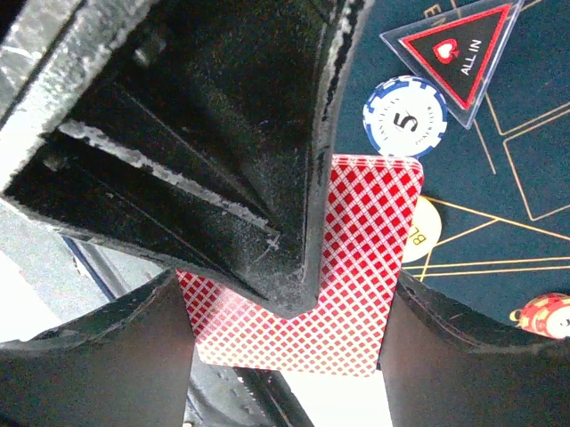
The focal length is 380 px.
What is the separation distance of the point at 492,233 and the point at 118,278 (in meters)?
0.274

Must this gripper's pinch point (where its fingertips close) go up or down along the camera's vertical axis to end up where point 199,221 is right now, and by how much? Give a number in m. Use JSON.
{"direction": "up", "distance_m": 0.017}

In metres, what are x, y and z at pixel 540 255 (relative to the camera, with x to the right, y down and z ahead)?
(0.171, 0.028, 0.253)

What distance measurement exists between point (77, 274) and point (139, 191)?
26.8cm

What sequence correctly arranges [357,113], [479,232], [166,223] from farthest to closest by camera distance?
[479,232] > [357,113] > [166,223]

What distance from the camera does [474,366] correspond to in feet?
0.198

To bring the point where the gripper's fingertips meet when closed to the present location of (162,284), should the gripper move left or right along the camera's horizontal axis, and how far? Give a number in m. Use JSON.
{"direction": "left", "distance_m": 0.034}

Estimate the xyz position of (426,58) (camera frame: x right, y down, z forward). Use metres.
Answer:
(0.074, -0.082, 0.201)

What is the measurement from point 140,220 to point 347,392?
1.029 ft

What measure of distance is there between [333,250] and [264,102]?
0.051 m

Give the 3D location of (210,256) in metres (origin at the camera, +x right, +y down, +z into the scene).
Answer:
(-0.016, 0.009, 0.084)

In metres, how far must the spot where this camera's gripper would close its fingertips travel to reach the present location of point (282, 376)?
0.225

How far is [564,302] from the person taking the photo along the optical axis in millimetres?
256

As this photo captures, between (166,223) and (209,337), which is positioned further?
(209,337)

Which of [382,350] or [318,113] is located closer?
[318,113]

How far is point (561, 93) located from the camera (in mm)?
210

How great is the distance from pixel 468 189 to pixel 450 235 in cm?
3.4

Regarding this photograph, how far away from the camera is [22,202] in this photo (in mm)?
66

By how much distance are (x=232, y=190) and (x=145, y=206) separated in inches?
0.74

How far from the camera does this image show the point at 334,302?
11.0 cm

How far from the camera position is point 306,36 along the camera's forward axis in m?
0.055

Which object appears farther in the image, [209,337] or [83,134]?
[209,337]

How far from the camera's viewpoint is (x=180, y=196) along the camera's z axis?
2.95 inches

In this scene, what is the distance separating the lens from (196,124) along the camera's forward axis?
64mm

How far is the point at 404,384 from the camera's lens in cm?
9.8

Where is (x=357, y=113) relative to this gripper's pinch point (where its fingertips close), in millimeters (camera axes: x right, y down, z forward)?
(43, -77, 77)

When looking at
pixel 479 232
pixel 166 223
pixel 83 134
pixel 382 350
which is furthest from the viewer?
pixel 479 232
